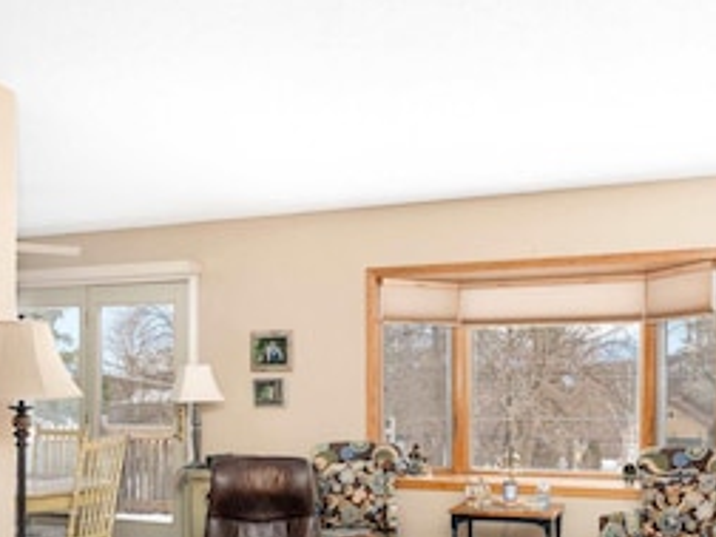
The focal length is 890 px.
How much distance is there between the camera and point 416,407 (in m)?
5.94

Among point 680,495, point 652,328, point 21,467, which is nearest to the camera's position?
point 21,467

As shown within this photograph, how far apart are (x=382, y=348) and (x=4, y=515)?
3000 mm

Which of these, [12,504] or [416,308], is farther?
[416,308]

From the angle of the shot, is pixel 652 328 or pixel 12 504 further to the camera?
pixel 652 328

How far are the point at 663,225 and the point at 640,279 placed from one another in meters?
0.43

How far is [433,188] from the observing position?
548 cm

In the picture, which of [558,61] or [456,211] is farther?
[456,211]

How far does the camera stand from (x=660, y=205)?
529 cm

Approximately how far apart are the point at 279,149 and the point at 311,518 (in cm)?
184

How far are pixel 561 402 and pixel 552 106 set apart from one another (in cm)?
238

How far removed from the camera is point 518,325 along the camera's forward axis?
5.81 metres

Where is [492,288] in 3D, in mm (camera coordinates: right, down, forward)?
(890, 151, 5877)

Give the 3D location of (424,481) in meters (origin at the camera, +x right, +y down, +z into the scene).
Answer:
(0.44, 1.40, 5.66)

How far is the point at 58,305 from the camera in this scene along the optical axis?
7124 mm

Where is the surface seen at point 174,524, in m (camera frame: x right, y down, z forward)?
(-1.36, 1.90, 6.39)

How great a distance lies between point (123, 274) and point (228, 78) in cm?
349

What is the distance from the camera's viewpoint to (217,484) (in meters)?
4.05

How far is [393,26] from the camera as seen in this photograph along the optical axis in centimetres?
309

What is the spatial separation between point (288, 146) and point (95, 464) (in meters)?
1.83

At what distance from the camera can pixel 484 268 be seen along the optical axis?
5671 mm

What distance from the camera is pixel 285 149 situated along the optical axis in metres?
4.58

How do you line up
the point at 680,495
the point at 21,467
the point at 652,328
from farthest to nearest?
the point at 652,328 → the point at 680,495 → the point at 21,467
